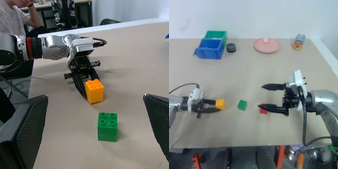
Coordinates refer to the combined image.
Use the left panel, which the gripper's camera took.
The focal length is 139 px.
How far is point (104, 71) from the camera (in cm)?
40.6
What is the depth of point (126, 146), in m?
0.216
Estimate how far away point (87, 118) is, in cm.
26.9
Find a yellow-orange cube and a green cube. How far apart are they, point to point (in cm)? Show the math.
Yellow-orange cube: pixel (94, 90), depth: about 28.6 cm
Green cube: pixel (107, 126), depth: about 21.6 cm
Gap in the image plane: about 5.4 cm
Depth gap = 28.6 - 21.6 = 7.0 cm
Total distance = sqrt(gap in the image plane^2 + depth gap^2) = sqrt(5.4^2 + 7.0^2) = 8.8 cm
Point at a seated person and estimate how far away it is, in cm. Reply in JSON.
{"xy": [3, 17], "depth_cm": 86.1}
